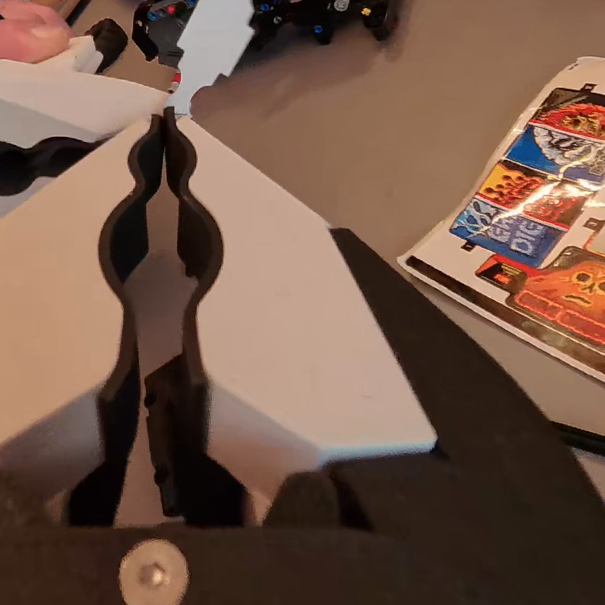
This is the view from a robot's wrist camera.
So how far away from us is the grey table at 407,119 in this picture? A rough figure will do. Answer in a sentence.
The grey table at 407,119 sits 10 inches from the camera.

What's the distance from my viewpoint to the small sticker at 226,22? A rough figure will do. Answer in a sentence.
The camera sees the small sticker at 226,22 at a depth of 5 inches.

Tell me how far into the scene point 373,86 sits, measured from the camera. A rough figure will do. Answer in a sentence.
In this image, the depth of point 373,86 is roughly 11 inches.

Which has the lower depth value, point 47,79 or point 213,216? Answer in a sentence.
Looking at point 47,79 and point 213,216, the camera sits closer to point 213,216.

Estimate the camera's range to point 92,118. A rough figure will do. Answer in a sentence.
In this image, the depth of point 92,118 is roughly 6 inches.

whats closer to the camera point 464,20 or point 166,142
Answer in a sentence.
Out of point 464,20 and point 166,142, closest to the camera is point 166,142.

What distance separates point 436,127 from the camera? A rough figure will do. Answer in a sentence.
As far as I can tell, point 436,127 is 10 inches from the camera.

